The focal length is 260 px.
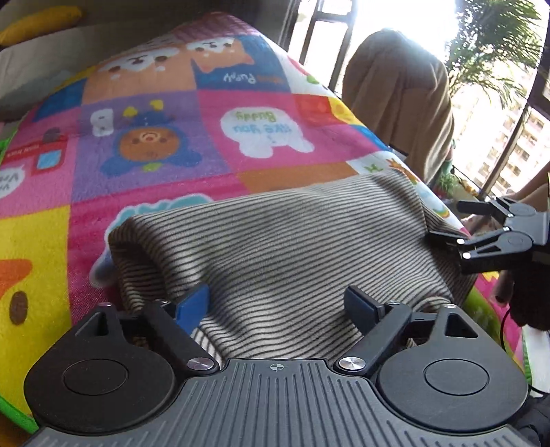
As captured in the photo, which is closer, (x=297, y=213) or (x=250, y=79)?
(x=297, y=213)

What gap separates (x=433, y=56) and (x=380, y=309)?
44.44 inches

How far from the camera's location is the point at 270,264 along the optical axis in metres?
0.158

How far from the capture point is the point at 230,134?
0.364 metres

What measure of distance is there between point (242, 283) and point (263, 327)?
0.028 m

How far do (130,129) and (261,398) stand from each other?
37.1 centimetres

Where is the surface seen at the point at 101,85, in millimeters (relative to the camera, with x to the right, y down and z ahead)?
(-280, -230, 296)

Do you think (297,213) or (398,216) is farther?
(398,216)

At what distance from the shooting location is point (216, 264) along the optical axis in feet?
0.483

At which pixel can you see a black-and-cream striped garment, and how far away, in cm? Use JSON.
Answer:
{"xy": [275, 241], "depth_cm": 17.2}

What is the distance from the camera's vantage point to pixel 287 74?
1.525ft

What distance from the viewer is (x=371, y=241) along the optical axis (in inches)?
8.01

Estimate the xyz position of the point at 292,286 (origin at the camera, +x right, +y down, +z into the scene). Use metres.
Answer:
(0.010, 0.035, 0.155)

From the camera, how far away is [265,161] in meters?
0.341

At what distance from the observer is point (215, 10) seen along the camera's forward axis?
55.1cm

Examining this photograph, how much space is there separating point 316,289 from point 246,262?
0.153ft

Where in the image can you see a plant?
(495, 52)

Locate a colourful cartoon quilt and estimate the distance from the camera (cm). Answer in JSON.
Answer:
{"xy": [172, 144], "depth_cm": 31.2}

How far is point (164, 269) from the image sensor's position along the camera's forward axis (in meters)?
0.130

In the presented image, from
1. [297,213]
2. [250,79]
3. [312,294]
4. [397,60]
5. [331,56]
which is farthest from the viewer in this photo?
[331,56]
